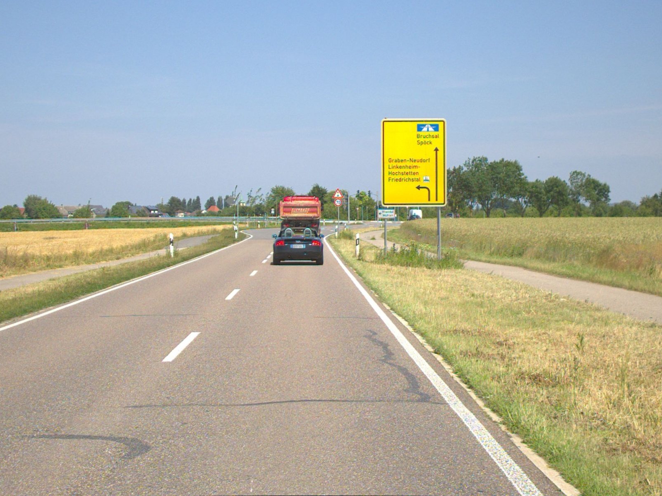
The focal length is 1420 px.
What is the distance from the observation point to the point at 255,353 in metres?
16.4

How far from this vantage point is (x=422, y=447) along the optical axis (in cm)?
961

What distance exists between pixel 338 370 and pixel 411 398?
90.5 inches

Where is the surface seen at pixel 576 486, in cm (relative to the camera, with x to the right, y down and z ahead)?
(143, 138, 826)

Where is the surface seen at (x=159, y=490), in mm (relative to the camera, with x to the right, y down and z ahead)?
(-972, 1370, 8038)

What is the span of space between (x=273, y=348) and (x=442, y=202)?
32696mm

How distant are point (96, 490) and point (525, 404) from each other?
4.57 m

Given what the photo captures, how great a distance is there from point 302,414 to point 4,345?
7675mm

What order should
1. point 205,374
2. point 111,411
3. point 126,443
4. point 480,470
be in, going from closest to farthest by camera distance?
point 480,470, point 126,443, point 111,411, point 205,374

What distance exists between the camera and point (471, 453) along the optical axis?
9.36 metres

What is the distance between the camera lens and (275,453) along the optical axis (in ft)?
30.7

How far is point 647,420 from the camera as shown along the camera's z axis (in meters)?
10.6

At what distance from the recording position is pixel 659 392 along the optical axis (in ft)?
44.5

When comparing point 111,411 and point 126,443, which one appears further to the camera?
point 111,411

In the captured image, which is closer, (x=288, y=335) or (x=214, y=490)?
(x=214, y=490)

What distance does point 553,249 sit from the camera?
58978 millimetres

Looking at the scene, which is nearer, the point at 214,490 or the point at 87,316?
the point at 214,490

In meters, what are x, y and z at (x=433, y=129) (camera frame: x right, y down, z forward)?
(3.56, -4.09, 49.25)

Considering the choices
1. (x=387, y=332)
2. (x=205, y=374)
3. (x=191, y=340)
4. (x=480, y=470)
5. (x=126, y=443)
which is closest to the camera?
(x=480, y=470)

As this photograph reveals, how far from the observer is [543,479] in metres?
8.45

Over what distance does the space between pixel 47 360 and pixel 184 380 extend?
253cm

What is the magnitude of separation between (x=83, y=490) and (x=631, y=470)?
3.22 meters

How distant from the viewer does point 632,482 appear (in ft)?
27.0
